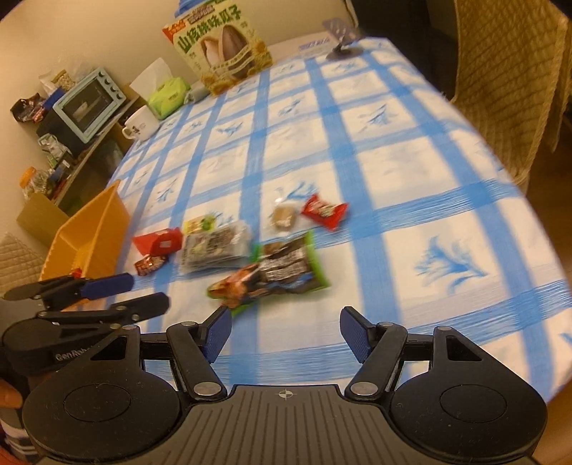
What is the depth value of the spot at pixel column 139, row 300? Use mm. Return JSON. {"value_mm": 178}
How far does the camera sit from the spot at pixel column 250, row 287? Use mm. Return JSON. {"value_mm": 213}
Let me know whether the spot at pixel column 111, row 120 is farther from the camera than 3000 millimetres. Return JSON. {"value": false}
the depth at the spot at pixel column 200, row 129? Use mm. Return JSON. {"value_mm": 504}
What's the distance to the spot at pixel column 91, row 133 from the camera position? Use mm. Return JSON. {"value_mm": 975}
What depth would a depth sensor at the camera report for the spot at pixel column 405, row 440? Use mm. Return JSON. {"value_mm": 39}
In this picture, how far from the camera is the spot at pixel column 458, row 324? Use mm. Return JSON. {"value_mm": 157}
Straight-line distance, the spot at pixel column 139, row 300 to the spot at pixel column 250, row 287? Use mm. Return JSON. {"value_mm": 89}
